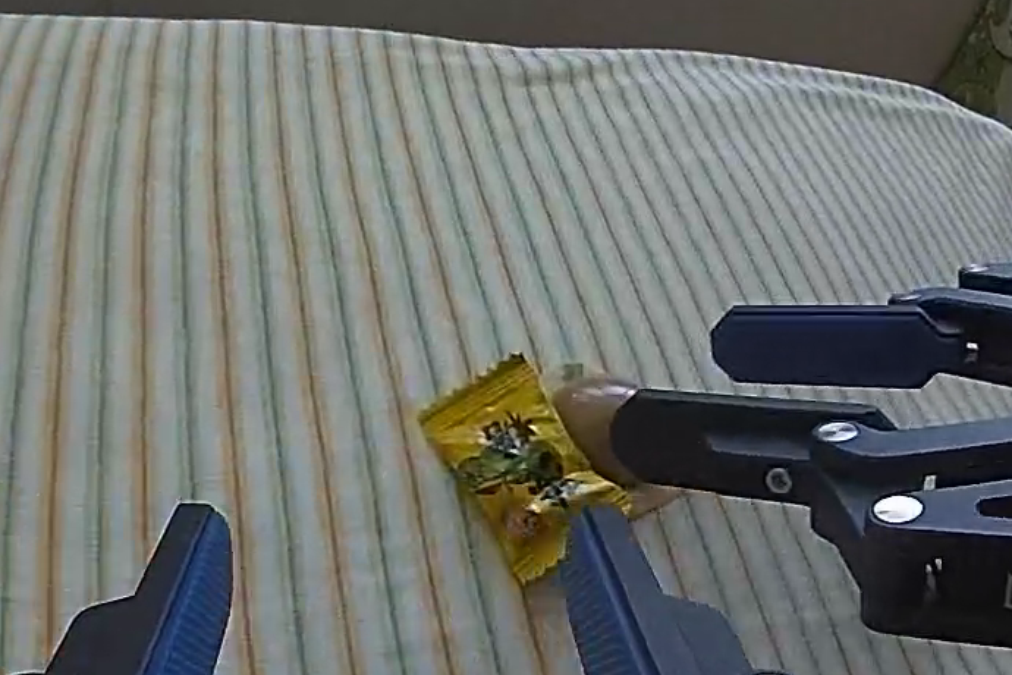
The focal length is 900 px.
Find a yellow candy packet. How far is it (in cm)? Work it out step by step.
Position in the image: (493, 429)
Edges: (472, 498), (570, 436)
Size in pixels = √((570 - 472)² + (498 - 436)²) = 116 px
True size ≈ 2.5 cm
Depth = focal length · true size / size in pixels = 900 · 2.5 / 116 = 19.4 cm
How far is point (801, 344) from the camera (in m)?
0.193
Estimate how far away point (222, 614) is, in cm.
11.1
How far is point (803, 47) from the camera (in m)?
0.799
